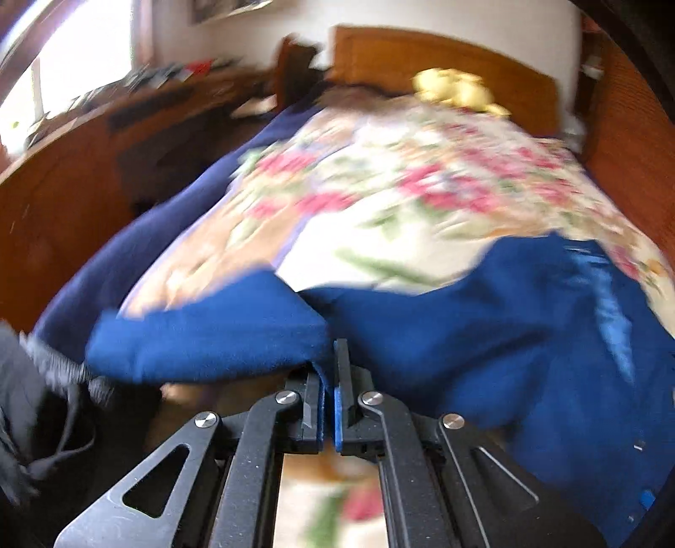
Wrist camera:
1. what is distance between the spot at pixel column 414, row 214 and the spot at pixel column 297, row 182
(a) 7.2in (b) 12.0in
a
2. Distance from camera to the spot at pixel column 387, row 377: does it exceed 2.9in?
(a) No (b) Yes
b
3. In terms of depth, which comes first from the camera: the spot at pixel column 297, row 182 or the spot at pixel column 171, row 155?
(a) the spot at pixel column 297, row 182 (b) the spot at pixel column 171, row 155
a
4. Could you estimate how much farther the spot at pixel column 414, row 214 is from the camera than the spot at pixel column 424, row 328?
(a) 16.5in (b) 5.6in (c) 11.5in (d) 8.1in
b
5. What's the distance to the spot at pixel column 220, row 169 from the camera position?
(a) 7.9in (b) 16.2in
b
